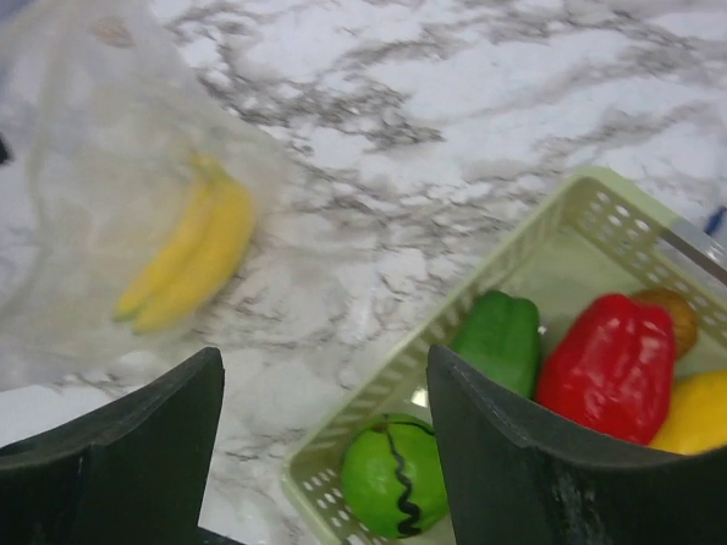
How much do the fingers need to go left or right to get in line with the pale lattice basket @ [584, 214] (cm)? That's 17.9 centimeters right.
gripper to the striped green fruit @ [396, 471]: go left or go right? Pretty sure it's right.
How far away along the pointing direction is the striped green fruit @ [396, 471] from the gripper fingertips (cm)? Around 2.8 centimeters to go.
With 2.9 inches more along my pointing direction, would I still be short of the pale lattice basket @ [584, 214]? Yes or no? yes
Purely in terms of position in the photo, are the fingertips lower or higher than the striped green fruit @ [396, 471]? The fingertips are higher in the photo.
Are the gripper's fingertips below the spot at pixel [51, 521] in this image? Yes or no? No.
